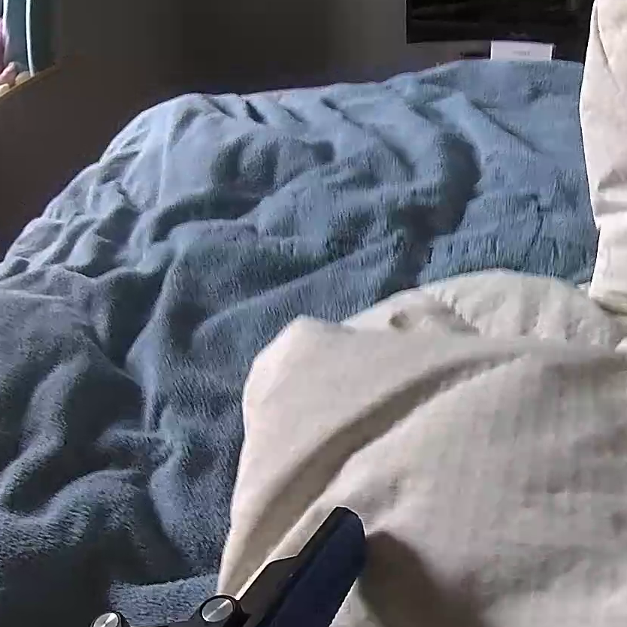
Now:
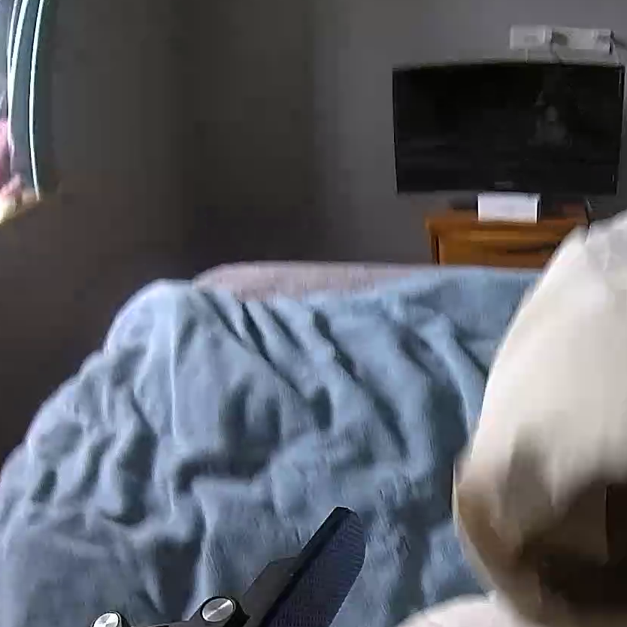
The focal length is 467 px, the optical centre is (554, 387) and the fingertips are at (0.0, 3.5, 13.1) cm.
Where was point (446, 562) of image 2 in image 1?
[449, 263]
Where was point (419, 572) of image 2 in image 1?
[416, 271]
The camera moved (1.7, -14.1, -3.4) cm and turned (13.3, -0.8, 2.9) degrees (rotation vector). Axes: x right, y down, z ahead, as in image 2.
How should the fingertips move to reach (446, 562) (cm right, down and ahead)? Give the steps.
Same point in image 1: (449, 263)
Lens distortion: too large to triangulate
Depth by eye ~ 32.8 cm
Right of the camera ~ -8.2 cm
Down from the camera ~ 13.3 cm
From the fingertips = (right, down, depth) - fingertips = (-8.2, 13.3, 32.8) - (0.0, 3.5, 13.1) = (-8.2, 9.8, 19.7) cm
Would the fingertips close on that exact spot? no
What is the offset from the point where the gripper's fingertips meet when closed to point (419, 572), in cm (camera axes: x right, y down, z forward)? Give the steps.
Same point in image 1: (416, 271)
Lens distortion: too large to triangulate
Depth by eye ~ 31.8 cm
Right of the camera ~ -10.1 cm
Down from the camera ~ 13.8 cm
From the fingertips = (right, down, depth) - fingertips = (-10.1, 13.8, 31.8) - (0.0, 3.5, 13.1) = (-10.1, 10.3, 18.7) cm
Would the fingertips close on that exact spot? no
